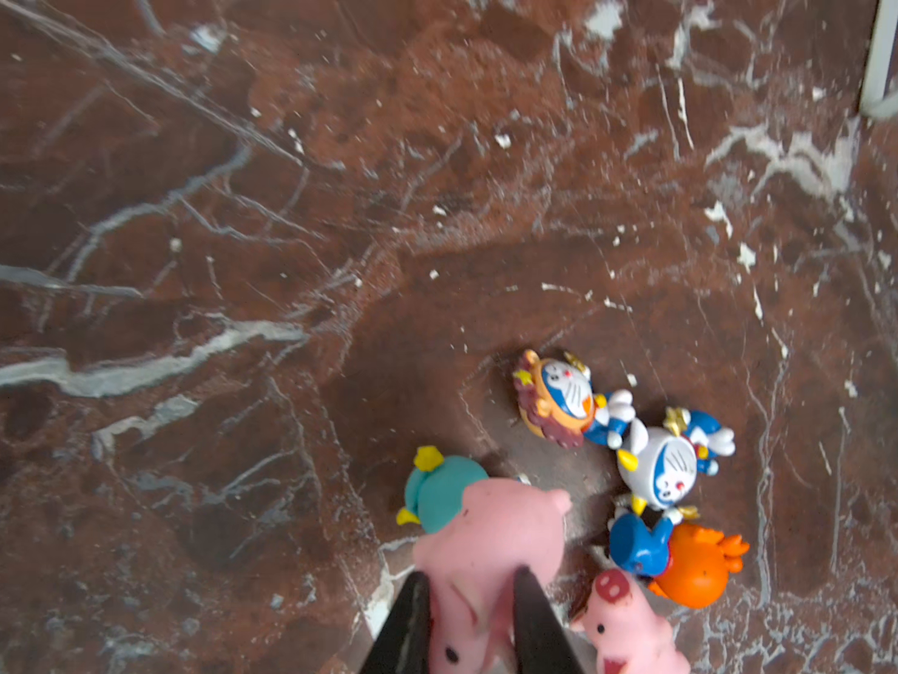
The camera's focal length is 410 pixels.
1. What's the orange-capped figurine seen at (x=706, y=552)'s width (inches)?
About 0.9 in
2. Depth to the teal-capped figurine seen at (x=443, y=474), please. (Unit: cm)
About 14.5 cm
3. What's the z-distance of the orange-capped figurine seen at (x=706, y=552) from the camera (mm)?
About 156 mm
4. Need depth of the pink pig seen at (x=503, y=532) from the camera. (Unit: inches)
About 3.7 in
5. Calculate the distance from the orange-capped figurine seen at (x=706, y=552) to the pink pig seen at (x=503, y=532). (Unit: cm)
About 10.9 cm
